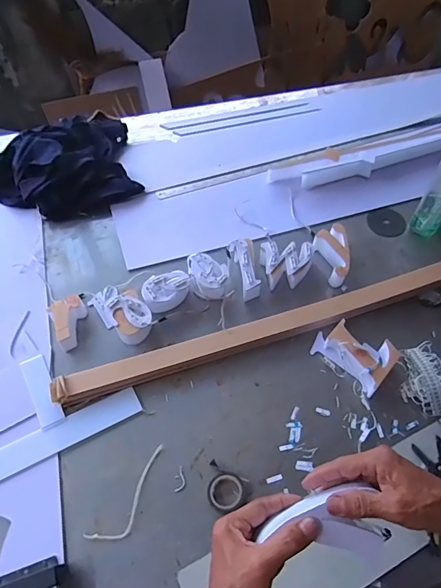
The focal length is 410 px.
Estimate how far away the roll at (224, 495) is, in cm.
64.1
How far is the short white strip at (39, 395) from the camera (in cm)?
71.1
